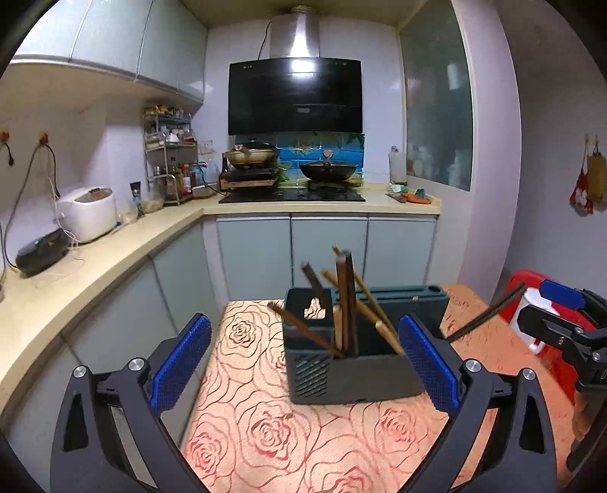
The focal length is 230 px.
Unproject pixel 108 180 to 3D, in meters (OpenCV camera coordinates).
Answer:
(-0.894, -0.327, 0.758)

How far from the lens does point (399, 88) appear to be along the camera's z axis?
1.244 meters

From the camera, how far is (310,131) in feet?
4.591

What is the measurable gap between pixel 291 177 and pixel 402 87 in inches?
41.60

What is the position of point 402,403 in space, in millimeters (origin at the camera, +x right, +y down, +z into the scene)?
(150, 228, 275)

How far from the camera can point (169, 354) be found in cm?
7.4

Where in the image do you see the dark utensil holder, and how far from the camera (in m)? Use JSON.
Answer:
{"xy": [357, 372], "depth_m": 0.252}

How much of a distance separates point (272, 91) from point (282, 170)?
542 millimetres

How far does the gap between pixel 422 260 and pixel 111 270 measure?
133.5 cm

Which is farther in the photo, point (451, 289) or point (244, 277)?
point (244, 277)

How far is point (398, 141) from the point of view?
1.399m

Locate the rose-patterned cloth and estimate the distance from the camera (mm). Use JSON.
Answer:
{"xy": [266, 428], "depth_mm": 250}

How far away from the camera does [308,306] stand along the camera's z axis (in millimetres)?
294

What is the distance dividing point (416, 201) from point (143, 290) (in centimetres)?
126.2

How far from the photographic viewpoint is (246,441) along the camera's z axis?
0.228 meters

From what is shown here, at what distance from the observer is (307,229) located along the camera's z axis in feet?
3.572

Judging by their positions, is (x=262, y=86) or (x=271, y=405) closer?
(x=271, y=405)

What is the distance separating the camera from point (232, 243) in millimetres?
1122

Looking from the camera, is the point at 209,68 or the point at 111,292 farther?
the point at 209,68
